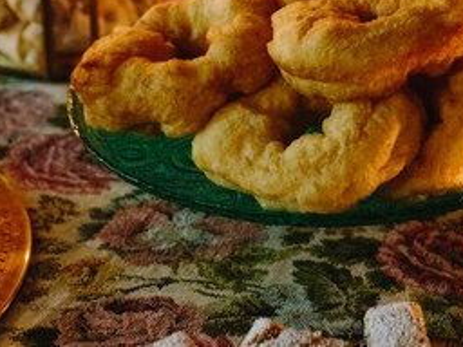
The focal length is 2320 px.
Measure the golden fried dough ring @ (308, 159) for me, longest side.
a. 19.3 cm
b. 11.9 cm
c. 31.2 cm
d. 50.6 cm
b.
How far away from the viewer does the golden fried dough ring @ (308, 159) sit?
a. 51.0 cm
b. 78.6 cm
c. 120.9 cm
c.
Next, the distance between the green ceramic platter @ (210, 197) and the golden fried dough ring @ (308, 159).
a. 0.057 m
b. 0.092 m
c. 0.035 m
a.
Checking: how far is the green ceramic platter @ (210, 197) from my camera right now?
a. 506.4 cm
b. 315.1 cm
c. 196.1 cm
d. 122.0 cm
d.
